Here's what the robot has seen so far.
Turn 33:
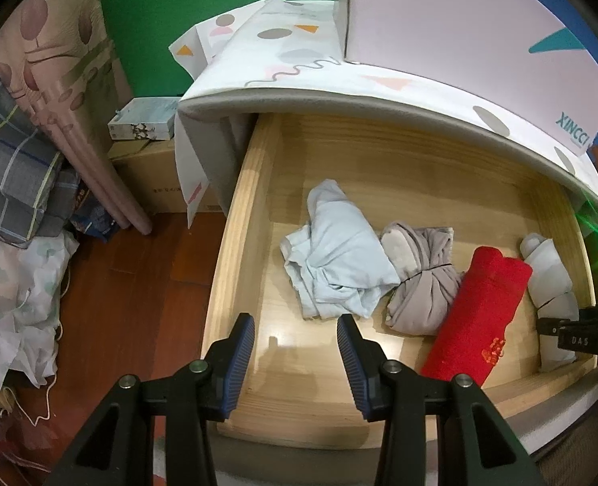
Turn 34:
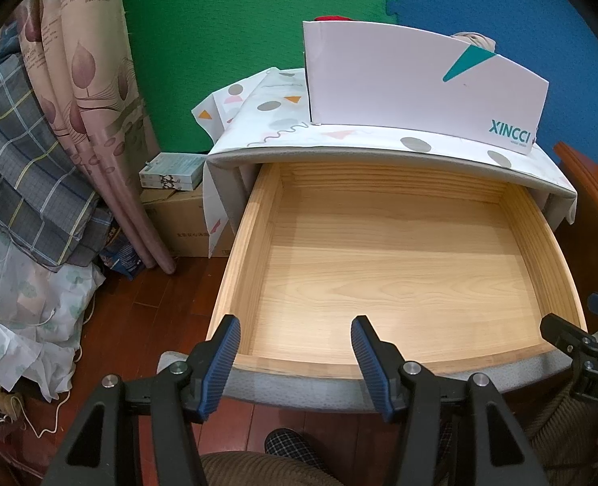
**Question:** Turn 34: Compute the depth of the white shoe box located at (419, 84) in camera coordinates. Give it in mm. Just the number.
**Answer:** 183

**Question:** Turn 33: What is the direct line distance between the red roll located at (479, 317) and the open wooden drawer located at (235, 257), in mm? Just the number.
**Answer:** 169

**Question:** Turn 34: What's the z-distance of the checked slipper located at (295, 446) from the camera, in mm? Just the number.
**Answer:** 354

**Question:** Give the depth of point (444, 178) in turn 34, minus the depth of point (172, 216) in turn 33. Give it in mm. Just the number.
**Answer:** -283

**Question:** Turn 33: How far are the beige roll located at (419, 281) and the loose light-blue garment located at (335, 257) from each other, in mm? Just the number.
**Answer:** 68

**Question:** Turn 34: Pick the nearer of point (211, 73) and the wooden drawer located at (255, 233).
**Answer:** wooden drawer located at (255, 233)

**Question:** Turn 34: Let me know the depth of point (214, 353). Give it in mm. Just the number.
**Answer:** 81

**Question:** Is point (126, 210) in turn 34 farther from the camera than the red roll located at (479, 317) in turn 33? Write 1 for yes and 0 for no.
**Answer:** 1

